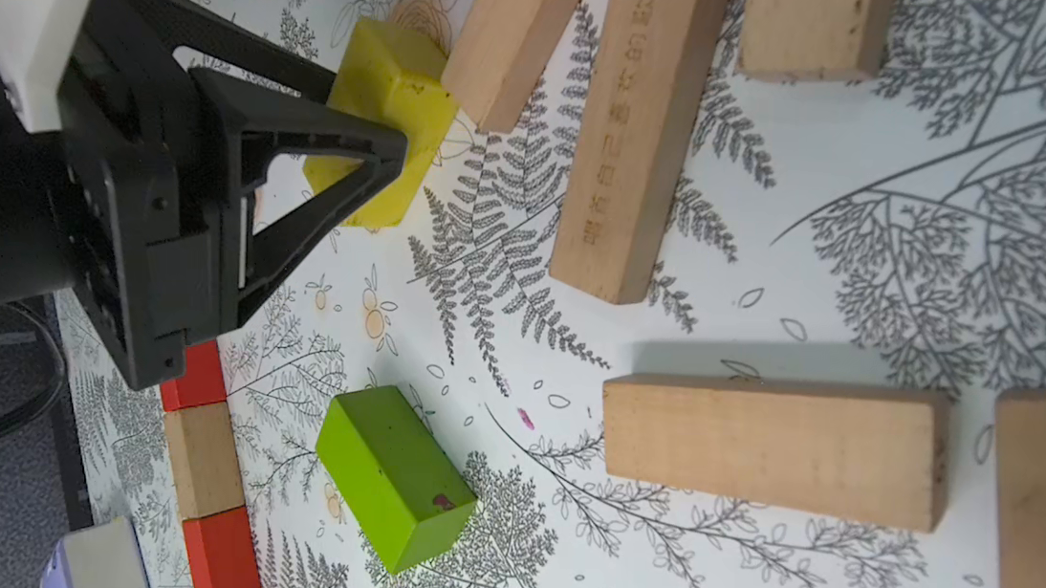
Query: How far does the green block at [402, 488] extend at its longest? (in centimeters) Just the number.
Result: 6.8
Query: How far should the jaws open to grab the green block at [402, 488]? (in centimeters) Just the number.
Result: 4.0
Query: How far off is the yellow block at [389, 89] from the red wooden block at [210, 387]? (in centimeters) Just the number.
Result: 24.3
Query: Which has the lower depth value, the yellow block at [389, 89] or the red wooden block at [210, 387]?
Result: yellow block
